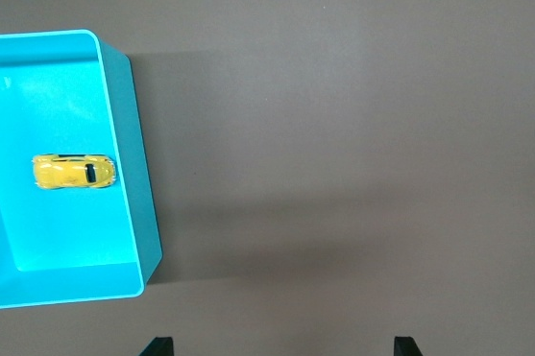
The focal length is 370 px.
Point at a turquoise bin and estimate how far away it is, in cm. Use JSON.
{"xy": [73, 244], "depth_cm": 56.2}
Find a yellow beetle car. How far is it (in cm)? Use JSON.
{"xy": [57, 170], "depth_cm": 50.2}
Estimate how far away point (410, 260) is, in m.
0.585
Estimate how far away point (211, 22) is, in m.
0.493
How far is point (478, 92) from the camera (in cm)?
52.8
